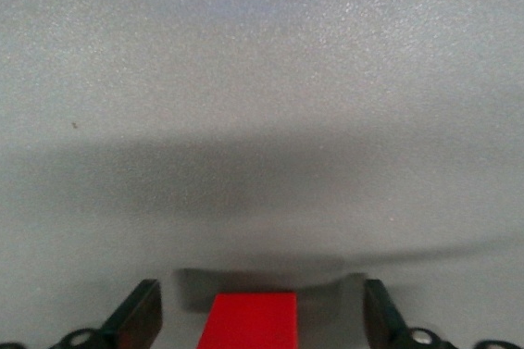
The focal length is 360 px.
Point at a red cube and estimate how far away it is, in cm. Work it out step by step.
Location: (248, 346)
Edge pixels: (200, 340), (296, 340)
Size in pixels = 296 − 200 = 96 px
Real size ≈ 3.4 cm
Depth = focal length × real size / size in pixels = 360 × 3.4 / 96 = 12.8 cm
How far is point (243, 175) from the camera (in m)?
0.143
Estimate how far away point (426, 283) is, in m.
0.151
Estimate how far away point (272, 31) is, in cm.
13.2
